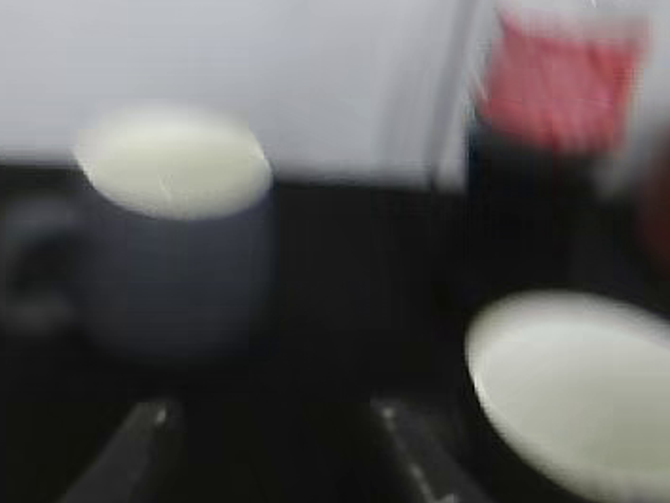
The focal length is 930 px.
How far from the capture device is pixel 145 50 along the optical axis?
1.662ft

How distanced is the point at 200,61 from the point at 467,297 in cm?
21.0

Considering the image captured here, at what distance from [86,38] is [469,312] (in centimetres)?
25.7

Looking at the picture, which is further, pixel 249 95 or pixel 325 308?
pixel 249 95

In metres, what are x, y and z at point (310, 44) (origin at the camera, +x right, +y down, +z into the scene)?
(-0.014, -0.115, 0.518)

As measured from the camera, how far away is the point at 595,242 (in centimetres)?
46.1

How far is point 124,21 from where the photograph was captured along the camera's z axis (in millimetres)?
495

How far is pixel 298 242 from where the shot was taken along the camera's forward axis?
42.7 centimetres

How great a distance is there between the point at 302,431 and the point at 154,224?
0.309ft

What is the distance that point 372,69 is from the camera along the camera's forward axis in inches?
20.93

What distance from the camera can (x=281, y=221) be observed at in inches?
17.37

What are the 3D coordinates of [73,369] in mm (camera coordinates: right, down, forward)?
(-96, 43, 338)

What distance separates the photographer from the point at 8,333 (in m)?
0.350

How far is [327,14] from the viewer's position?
20.03 inches

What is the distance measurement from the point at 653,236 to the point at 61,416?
0.298m

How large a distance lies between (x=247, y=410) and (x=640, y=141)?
1.072 feet

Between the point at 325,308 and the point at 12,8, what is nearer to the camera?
the point at 325,308

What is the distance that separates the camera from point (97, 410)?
1.058 feet

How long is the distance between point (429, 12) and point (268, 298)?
0.699 feet

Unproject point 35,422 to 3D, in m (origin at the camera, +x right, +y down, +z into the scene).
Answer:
(-0.102, 0.058, 0.314)

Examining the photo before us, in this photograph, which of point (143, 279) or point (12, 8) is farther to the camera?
point (12, 8)
